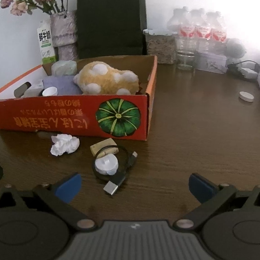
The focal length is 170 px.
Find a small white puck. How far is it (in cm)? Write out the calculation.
Position in the image: (106, 164)
Edge pixels: (95, 170), (118, 161)
Span in the image = sqrt((118 - 95)^2 + (170 - 161)^2) = 25 px
True span ≈ 2.8 cm
Depth = focal length * true span / span in the image = 170 * 2.8 / 25 = 19.0 cm
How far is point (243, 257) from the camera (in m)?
0.033
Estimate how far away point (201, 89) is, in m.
0.385
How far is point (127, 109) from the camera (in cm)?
20.9
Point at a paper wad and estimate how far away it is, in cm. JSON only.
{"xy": [64, 144], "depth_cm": 21.4}
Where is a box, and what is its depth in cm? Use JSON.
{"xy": [67, 120], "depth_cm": 23.2}
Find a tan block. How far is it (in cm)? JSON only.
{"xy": [108, 143], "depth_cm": 22.0}
